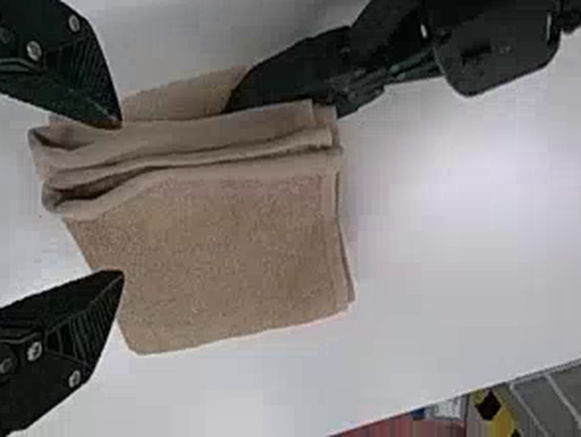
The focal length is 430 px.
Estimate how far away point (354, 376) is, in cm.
46.8
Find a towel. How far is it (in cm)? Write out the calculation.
Pixel: (190, 194)
Endpoints: (74, 237), (337, 181)
Span in the image = √((337 - 74)² + (237 - 181)²) = 269 px
Physical span ≈ 16.8 cm
Distance from the camera = focal length × physical span / span in the image = 430 × 16.8 / 269 = 26.9 cm
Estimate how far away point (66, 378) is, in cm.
14.3
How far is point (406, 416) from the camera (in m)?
2.15
